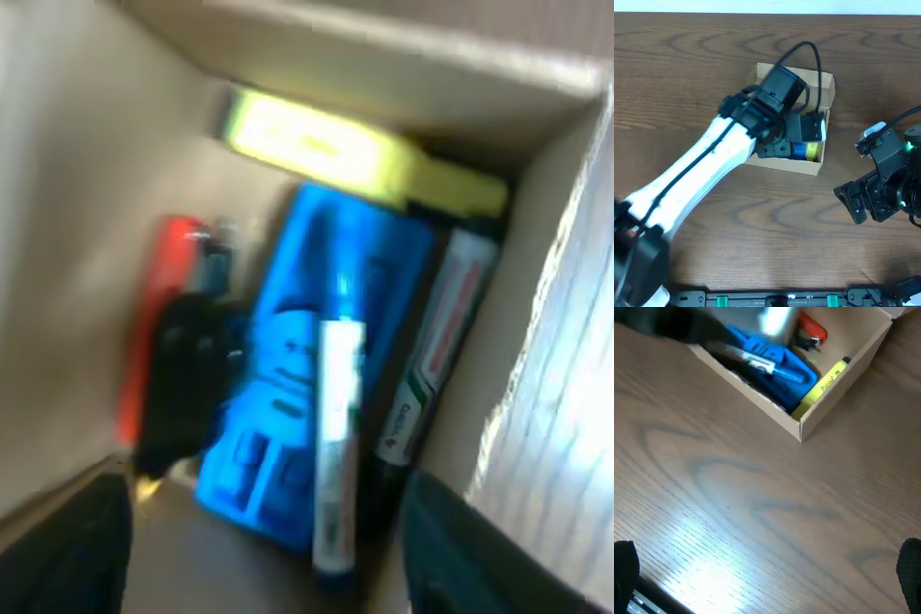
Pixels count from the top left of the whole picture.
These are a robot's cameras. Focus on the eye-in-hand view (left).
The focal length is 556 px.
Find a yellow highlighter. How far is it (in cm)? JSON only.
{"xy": [345, 145], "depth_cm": 21.2}
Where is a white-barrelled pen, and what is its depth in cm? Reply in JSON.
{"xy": [338, 433], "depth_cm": 20.1}
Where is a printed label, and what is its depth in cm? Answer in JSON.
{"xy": [437, 348], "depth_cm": 19.8}
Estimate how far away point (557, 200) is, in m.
0.125
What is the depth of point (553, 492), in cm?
21.9
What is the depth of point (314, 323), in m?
0.208
